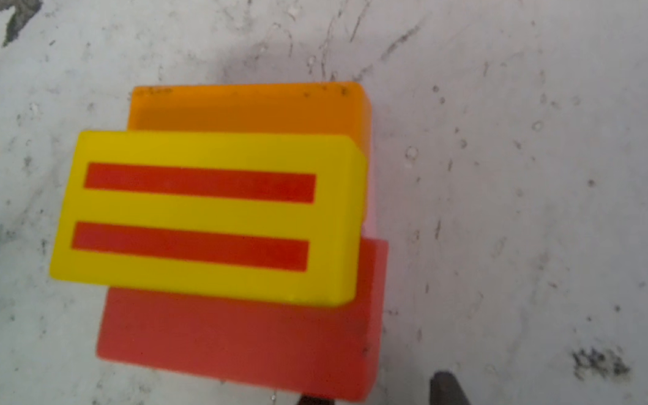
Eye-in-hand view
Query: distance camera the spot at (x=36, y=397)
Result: 141 millimetres.
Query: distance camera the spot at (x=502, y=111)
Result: 107 millimetres.
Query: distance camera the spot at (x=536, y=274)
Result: 101 millimetres.
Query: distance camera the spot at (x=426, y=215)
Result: 111 millimetres.
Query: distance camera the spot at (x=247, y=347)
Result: 89 millimetres.
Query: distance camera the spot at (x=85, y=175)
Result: 89 millimetres.
